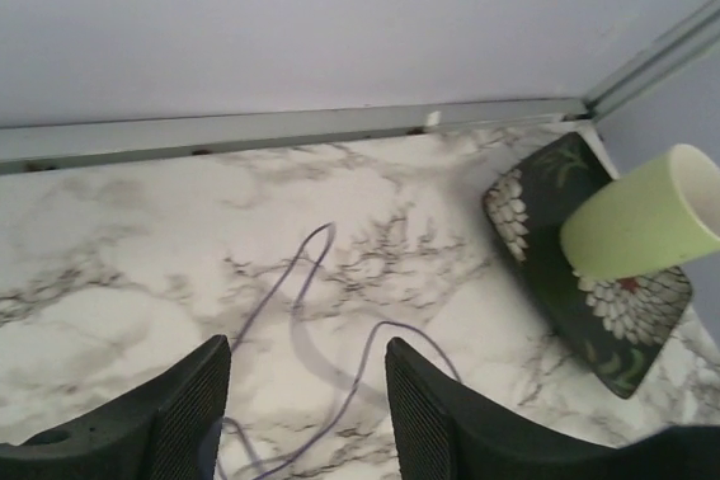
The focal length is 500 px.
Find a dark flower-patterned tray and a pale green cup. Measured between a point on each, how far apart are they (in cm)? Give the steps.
Dark flower-patterned tray: at (616, 323), depth ≈ 42.4 cm
Pale green cup: at (653, 219), depth ≈ 35.2 cm
Gap in the image plane ≈ 8.2 cm
Depth gap = 42.4 − 35.2 = 7.2 cm
Total distance = √(gap in the image plane² + depth gap²) = √(8.2² + 7.2²) = 10.9 cm
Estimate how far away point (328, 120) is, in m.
0.392
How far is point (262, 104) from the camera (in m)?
0.364
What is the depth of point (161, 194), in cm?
29.4
